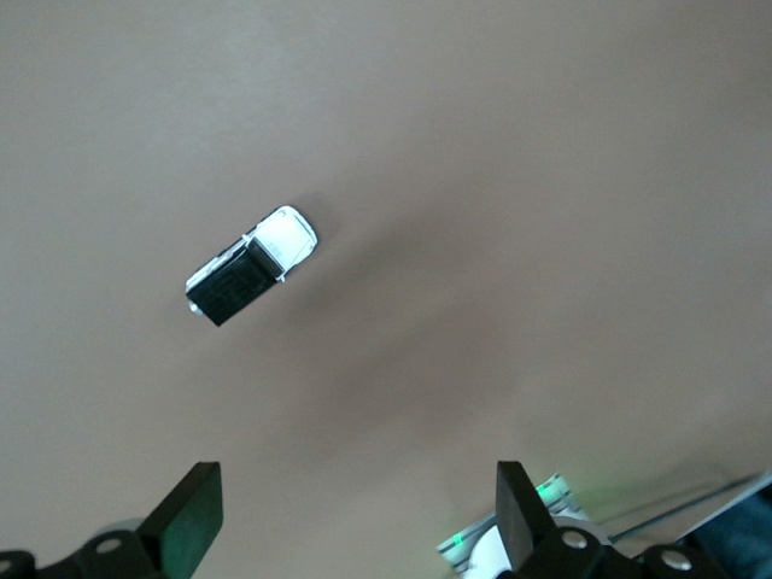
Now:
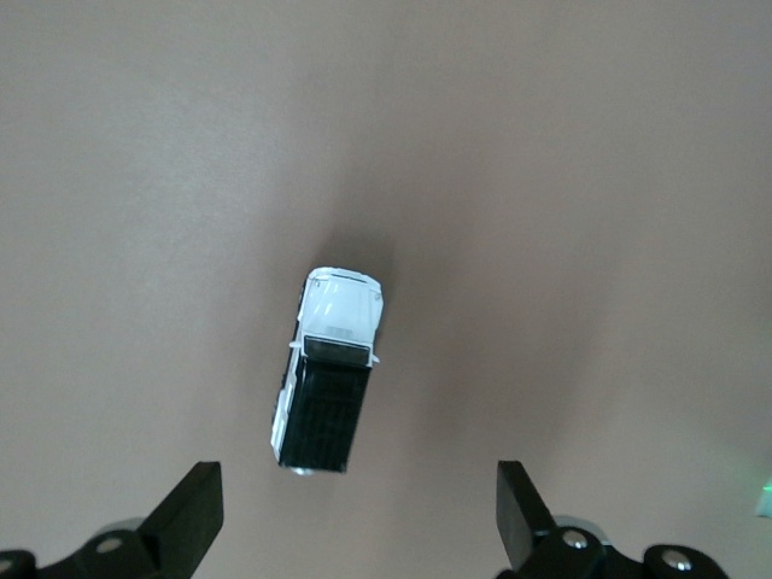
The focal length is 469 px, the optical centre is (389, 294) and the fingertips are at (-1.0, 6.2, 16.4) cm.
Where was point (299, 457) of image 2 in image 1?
[200, 299]
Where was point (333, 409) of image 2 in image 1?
[240, 287]
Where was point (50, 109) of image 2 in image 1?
out of view
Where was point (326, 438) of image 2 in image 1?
[223, 300]
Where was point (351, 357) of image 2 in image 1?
[270, 268]
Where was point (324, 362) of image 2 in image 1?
[254, 258]
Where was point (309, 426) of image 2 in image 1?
[219, 286]
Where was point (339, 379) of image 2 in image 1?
[255, 273]
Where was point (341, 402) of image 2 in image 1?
[247, 287]
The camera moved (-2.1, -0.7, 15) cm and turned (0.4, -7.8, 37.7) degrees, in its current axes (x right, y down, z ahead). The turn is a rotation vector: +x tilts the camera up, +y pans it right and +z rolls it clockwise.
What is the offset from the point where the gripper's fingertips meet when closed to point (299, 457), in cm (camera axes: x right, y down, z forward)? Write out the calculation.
Same point in image 1: (200, 299)
Lens distortion: small
With the camera's turn undone = (200, 299) rotated by (-0.4, 7.8, -37.7) degrees = (308, 392)
Disparity in y = 392 - 457 = -65 px
Pixels from centre = 392 - 294 = 98 px
Depth = (focal length × move down - pixels from centre × move ahead) / disparity = (469 × (-0.7) - 98 × 15) / (-65) = (-328.3 - 1470) / (-65) = -1798.3 / (-65) = 27.7 cm
Right of the camera = (x - centre x) × depth / focal length = (299 - 389) × 27.7 / 469 = -5.3 cm
Down from the camera = (y - centre y) × depth / focal length = (457 - 294) × 27.7 / 469 = 9.6 cm
Offset = (right, down, depth) - fingertips = (-5.3, 9.6, 27.7) - (-1.0, 6.2, 16.4) = (-4.3, 3.4, 11.3) cm
Between the fingers? no
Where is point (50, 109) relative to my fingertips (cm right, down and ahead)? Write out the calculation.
Same point in image 1: out of view, so can't triangulate
Depth ≈ 25.6 cm
Right of the camera ≈ -18.8 cm
Down from the camera ≈ -10.3 cm
Offset = (right, down, depth) - fingertips = (-18.8, -10.3, 25.6) - (-1.0, 6.2, 16.4) = (-17.8, -16.5, 9.2) cm
Between the fingers? no
